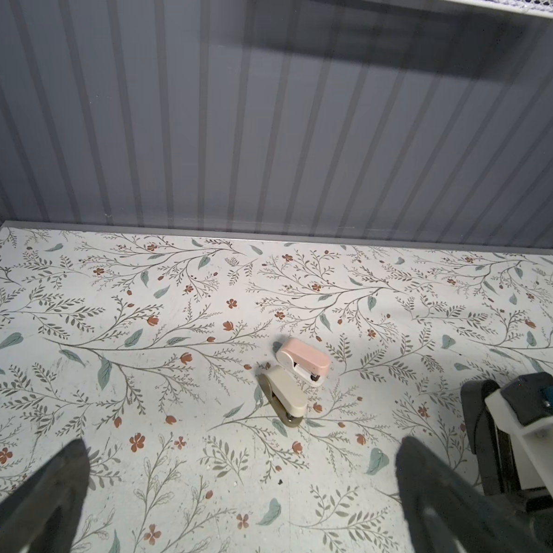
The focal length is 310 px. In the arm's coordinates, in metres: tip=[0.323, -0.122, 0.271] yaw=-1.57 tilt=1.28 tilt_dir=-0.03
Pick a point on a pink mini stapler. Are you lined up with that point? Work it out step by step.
Pink mini stapler: pixel (298, 357)
Going straight down, the gripper lands: below the image
Error right in the image ≈ 0.097 m
Error up in the image ≈ 0.184 m
Image right, in the arm's axes = (cos(yaw), sin(yaw)) = (cos(-1.57), sin(-1.57)) = (0.001, -1.000)
Image up, in the arm's axes = (-sin(yaw), cos(yaw)) = (1.000, 0.001)
Move = error right × image right + error up × image up = 0.097 × (0.001, -1.000) + 0.184 × (1.000, 0.001) = (0.184, -0.097) m
New position = tip + move = (0.323, -0.122) + (0.184, -0.097) = (0.507, -0.219) m
Distance to move = √(0.184² + (-0.097)²) = 0.208 m
Lined up (within 0.02 m)? 0.208 ≥ 0.02, so no
